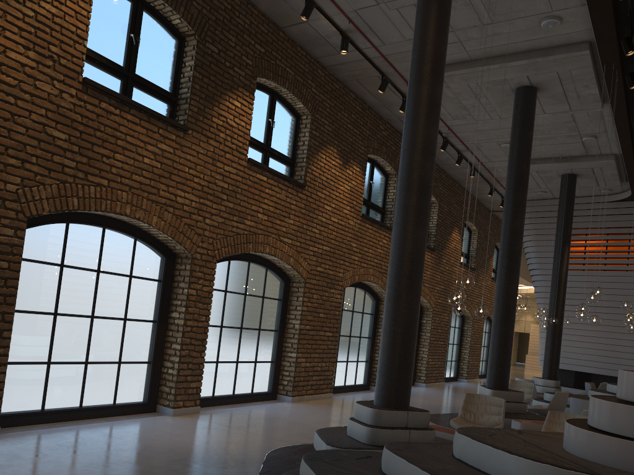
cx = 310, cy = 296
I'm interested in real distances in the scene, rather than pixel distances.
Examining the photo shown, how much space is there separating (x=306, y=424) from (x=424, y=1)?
5591 millimetres

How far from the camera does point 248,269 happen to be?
30.0 feet

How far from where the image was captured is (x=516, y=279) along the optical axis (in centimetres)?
938

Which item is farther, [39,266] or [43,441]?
[39,266]

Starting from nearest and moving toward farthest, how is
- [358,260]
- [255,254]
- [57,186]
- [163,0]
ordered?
[57,186], [163,0], [255,254], [358,260]

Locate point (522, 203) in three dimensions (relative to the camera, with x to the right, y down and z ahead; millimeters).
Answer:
(3652, -1613, 9423)

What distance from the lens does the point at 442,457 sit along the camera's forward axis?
11.6 ft

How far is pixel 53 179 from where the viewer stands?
580cm

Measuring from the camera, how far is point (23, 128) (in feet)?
18.0

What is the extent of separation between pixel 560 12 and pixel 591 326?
11.1 metres

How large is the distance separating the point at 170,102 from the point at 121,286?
2568 millimetres

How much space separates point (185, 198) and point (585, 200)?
1350 centimetres

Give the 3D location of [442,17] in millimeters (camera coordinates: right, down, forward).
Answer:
(1401, -2956, 5780)

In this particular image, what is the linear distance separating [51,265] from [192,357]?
7.57 ft

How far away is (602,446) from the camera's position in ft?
9.87

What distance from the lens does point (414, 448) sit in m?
3.73

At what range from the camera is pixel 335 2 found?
7932 mm

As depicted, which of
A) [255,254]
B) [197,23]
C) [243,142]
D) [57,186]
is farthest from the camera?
[255,254]

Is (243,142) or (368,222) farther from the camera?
(368,222)

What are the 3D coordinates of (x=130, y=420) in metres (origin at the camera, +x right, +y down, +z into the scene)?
(-2.28, 1.57, 6.91)

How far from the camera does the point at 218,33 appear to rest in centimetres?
765

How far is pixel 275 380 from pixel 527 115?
21.1ft
